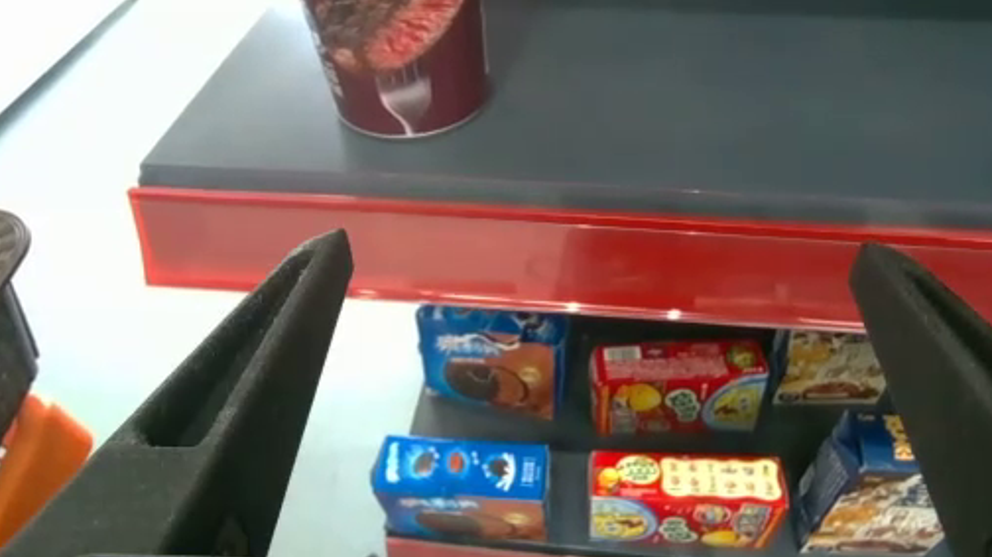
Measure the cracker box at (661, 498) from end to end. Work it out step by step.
Real span ≈ 14.8 cm
Opposite edges: (591, 496), (788, 503)
Apparent span = √((788 - 591)² + (503 - 496)²) = 197 px
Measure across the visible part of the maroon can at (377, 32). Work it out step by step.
Real span ≈ 5.9 cm
Opposite edges: (315, 37), (482, 25)
Apparent span = √((482 - 315)² + (37 - 25)²) = 167 px
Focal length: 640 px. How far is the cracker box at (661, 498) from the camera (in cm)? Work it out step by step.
Depth = focal length · real span / apparent span = 640 · 14.8 / 197 = 48.1 cm
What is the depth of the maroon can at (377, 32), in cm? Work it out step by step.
Depth = focal length · real span / apparent span = 640 · 5.9 / 167 = 22.6 cm
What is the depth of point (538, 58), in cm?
28.2
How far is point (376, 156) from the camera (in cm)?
24.0
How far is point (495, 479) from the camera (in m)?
0.491
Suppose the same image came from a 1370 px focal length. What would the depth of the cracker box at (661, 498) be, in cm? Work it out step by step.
Depth = focal length · real span / apparent span = 1370 · 14.8 / 197 = 102.9 cm
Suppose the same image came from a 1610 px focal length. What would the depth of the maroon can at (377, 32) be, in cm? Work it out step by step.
Depth = focal length · real span / apparent span = 1610 · 5.9 / 167 = 56.9 cm
